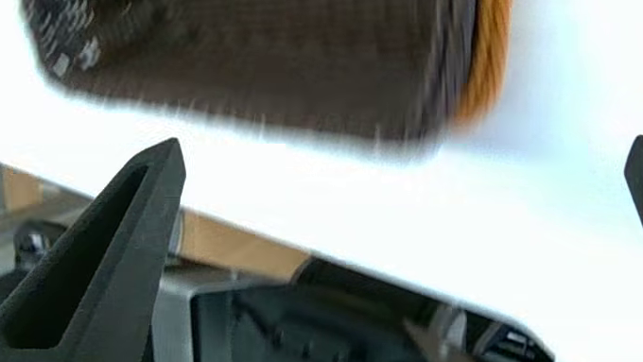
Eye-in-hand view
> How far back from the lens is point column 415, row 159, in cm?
46.7
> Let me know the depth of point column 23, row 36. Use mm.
665
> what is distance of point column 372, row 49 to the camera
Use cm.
44.0
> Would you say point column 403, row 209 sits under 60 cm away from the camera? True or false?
true
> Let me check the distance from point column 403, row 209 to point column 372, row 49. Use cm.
12.8
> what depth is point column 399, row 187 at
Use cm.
48.1
